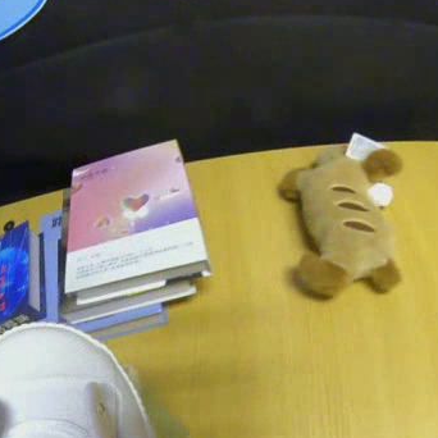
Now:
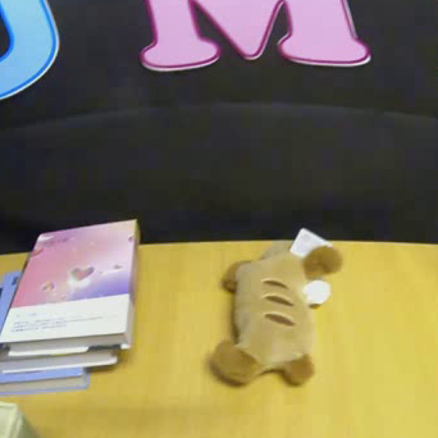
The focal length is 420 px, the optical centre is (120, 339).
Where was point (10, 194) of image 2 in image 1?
[26, 135]
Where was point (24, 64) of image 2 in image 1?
[16, 3]
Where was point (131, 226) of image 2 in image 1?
[172, 146]
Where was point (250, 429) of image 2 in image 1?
[349, 343]
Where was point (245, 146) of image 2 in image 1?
[269, 56]
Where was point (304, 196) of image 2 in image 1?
[336, 104]
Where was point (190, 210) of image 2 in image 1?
[222, 126]
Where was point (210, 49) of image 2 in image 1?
out of view
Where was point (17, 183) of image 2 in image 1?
[30, 124]
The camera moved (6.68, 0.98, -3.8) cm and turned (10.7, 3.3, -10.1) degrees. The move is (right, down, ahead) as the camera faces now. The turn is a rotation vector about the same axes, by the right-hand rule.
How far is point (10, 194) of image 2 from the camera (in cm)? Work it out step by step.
Match in image 1: (26, 135)
Lens distortion: too large to triangulate
Depth by eye: about 72.7 cm
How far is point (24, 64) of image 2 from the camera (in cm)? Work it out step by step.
Match in image 1: (16, 3)
Lens distortion: too large to triangulate
Depth by eye: about 50.3 cm
